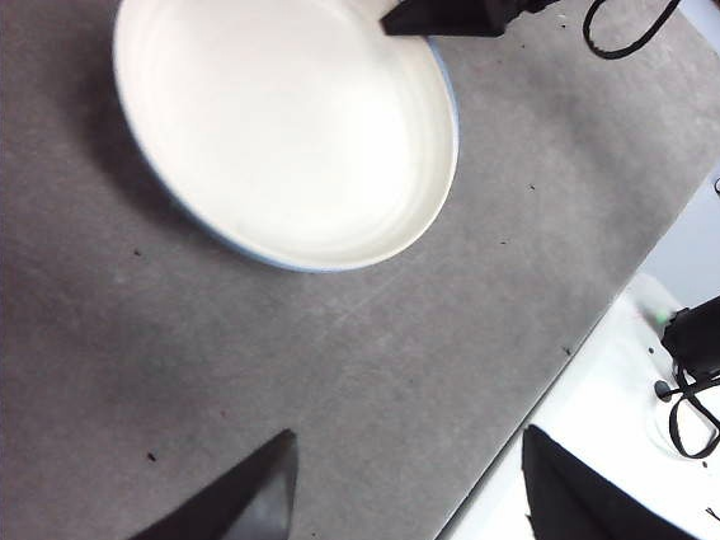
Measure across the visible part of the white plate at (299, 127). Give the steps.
True size ≈ 21.8 cm
Opposite edges: (135, 135), (456, 135)
Apparent size = 456 - 135 = 321 px
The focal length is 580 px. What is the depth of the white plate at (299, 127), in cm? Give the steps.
Depth = focal length * true size / apparent size = 580 * 21.8 / 321 = 39.4 cm
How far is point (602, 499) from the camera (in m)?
0.088
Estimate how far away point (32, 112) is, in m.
0.351
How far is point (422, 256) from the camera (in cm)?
44.6
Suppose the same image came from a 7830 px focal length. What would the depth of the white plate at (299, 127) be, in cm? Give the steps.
Depth = focal length * true size / apparent size = 7830 * 21.8 / 321 = 531.8 cm
